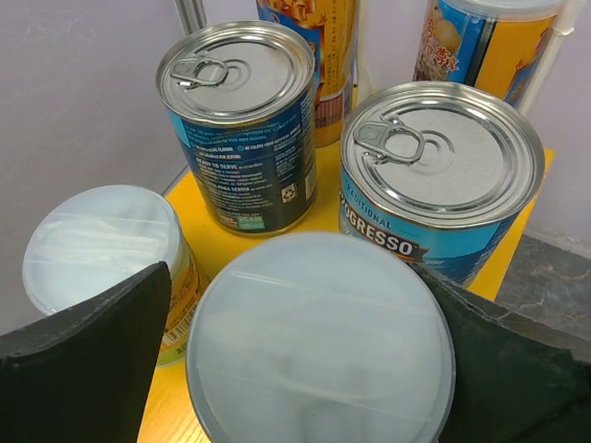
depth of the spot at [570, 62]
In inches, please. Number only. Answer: 17.8
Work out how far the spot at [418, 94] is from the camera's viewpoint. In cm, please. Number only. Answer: 20.0
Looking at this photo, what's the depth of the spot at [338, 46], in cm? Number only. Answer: 26.0
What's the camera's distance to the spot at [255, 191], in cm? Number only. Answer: 24.3
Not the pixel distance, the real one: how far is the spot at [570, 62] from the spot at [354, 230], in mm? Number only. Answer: 414
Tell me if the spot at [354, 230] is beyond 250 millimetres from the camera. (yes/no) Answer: No
